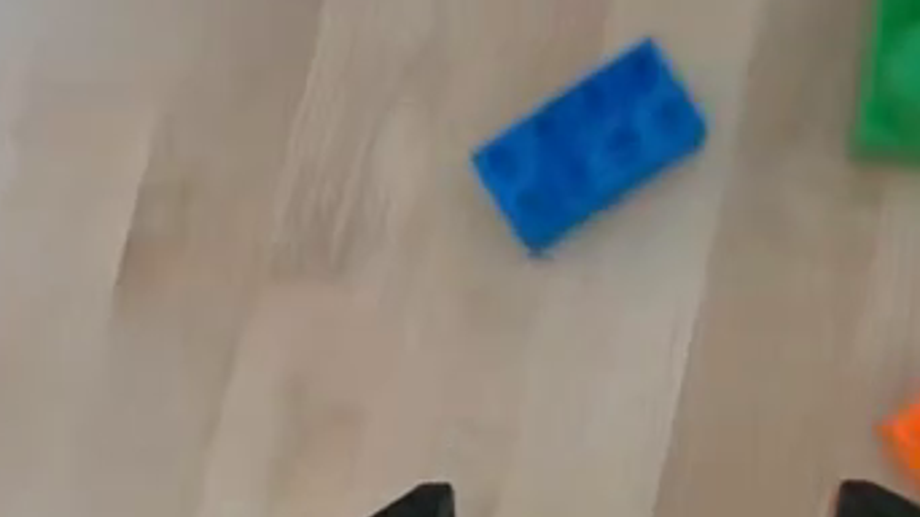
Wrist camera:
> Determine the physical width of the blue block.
1.3 inches
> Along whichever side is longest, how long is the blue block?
2.4 inches
